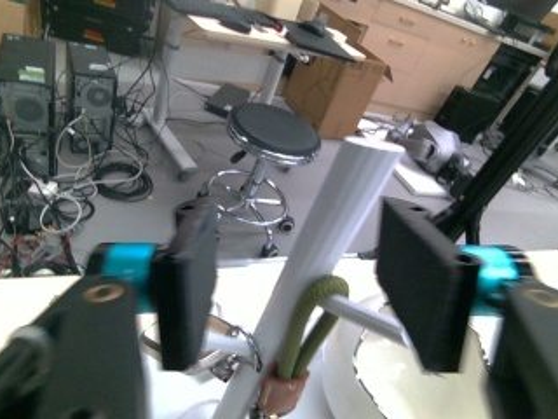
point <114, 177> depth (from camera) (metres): 1.447
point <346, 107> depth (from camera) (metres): 2.309
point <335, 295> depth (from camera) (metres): 0.152
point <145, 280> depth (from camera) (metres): 0.076
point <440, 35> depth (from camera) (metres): 2.930
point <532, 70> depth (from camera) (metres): 3.612
